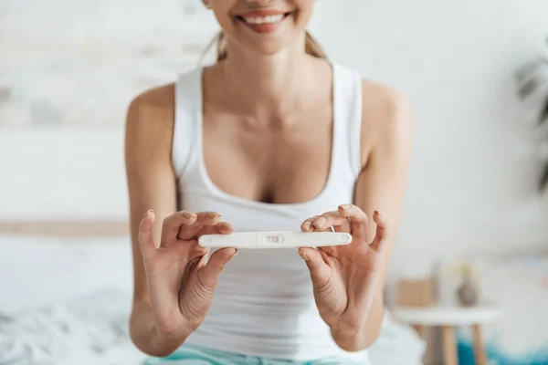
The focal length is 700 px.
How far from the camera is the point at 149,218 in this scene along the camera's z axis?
818mm

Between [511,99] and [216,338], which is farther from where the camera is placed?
[511,99]

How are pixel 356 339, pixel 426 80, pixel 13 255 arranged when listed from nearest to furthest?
pixel 356 339
pixel 13 255
pixel 426 80

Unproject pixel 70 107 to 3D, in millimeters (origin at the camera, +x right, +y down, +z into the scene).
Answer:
(-802, -297, 2746)

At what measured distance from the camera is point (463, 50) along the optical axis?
2.84 metres

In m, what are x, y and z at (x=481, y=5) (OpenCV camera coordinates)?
(0.84, -0.72, 2.83)

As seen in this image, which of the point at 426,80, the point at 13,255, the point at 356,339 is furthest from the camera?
the point at 426,80

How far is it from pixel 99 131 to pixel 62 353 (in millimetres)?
1238

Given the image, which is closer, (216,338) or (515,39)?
(216,338)

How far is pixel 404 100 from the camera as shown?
1.17 metres

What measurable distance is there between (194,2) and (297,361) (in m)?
2.05

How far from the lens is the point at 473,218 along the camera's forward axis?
2846 mm

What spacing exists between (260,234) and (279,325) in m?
0.31

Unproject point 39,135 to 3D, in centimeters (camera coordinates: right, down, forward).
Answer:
(-92, -18, 273)

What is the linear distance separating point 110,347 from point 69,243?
2.34 ft

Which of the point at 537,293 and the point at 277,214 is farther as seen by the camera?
the point at 537,293

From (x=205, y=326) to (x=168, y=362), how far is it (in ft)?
0.29

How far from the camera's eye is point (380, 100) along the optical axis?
3.82 feet

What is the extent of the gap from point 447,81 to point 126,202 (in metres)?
1.39

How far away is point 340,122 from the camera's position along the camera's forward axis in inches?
45.4

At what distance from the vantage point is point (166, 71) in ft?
9.19

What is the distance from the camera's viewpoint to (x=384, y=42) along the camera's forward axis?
9.24 feet

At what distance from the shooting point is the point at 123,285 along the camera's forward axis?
7.79ft
